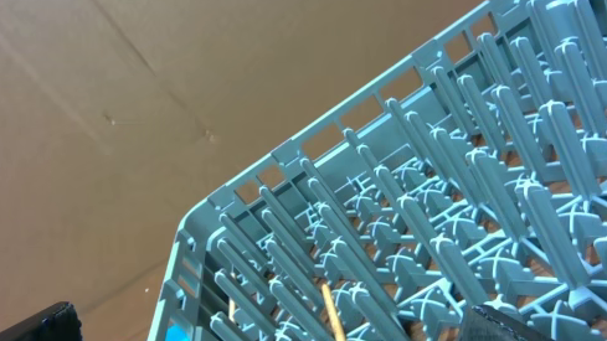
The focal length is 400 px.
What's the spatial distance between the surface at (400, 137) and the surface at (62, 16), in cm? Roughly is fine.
48
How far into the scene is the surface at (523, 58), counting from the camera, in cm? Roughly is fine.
36
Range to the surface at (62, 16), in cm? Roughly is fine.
53
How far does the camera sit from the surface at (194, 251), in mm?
438
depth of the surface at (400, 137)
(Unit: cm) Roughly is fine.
48
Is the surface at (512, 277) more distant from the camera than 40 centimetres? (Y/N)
N
